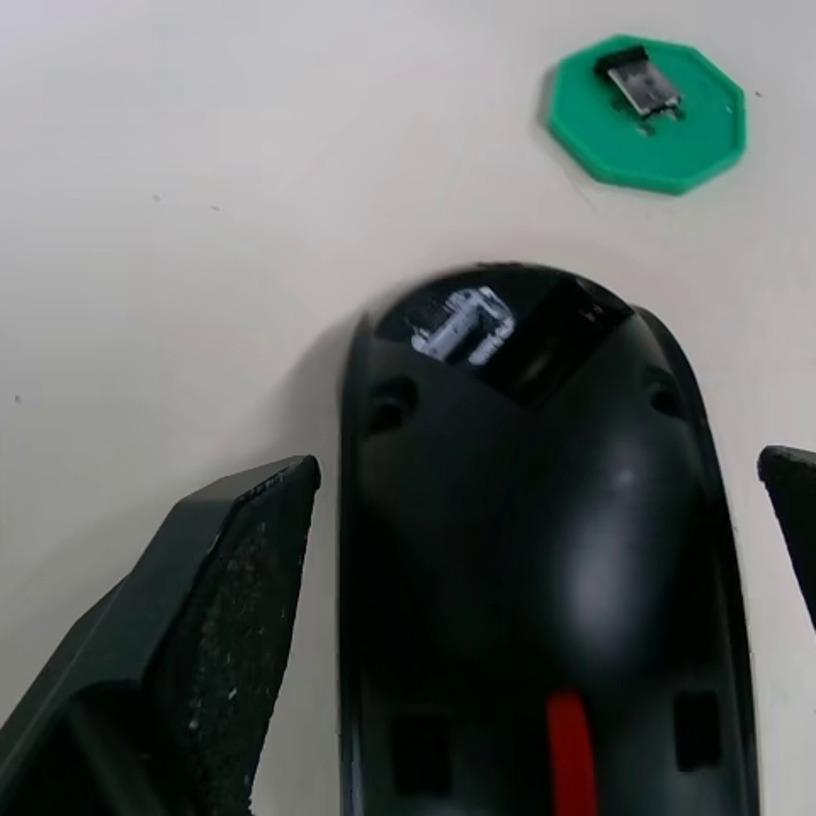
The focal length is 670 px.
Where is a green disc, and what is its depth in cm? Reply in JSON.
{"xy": [665, 153], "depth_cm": 15.3}
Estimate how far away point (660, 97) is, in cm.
15.6
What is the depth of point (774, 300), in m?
0.143
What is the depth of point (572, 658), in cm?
8.5
